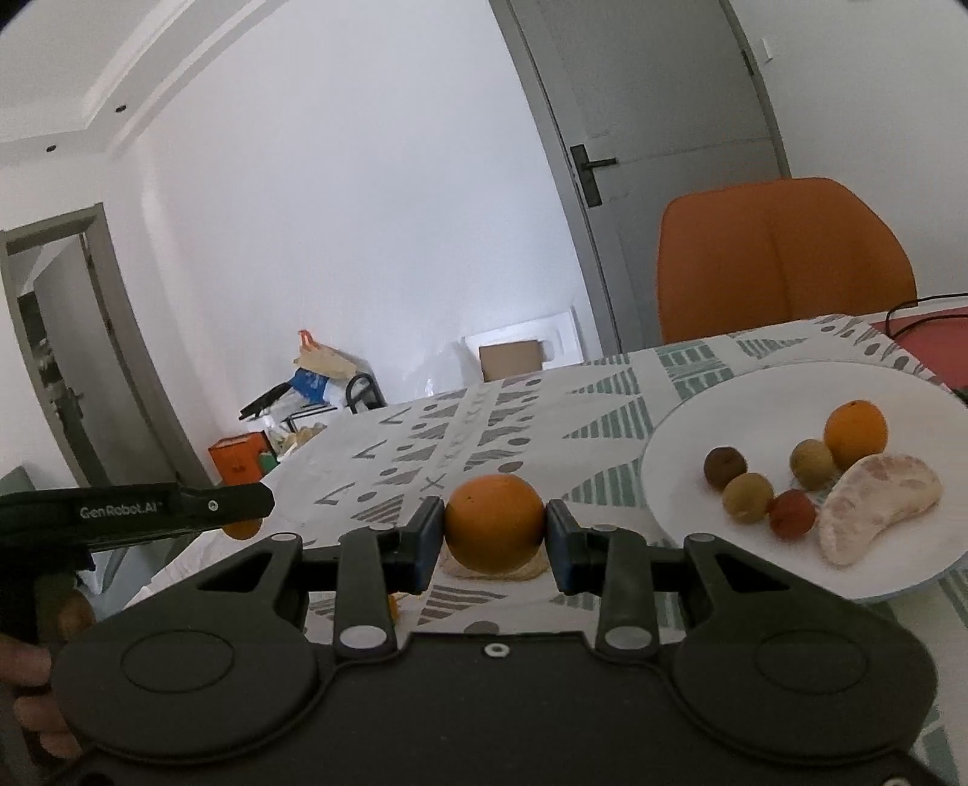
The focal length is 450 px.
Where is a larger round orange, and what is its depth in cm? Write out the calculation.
Location: (495, 514)
Edge pixels: (494, 475), (494, 574)
Apparent span = 574 − 475 = 99 px
True span ≈ 2.9 cm
Depth = focal length × true span / apparent span = 450 × 2.9 / 99 = 13.2 cm
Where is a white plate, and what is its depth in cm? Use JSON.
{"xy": [764, 410], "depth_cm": 26.2}
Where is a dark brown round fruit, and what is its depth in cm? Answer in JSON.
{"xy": [724, 465], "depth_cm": 23.0}
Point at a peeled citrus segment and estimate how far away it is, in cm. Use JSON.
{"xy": [845, 525], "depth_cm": 15.8}
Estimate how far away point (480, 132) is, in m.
1.491
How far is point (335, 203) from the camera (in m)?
1.729
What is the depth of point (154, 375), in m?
2.141
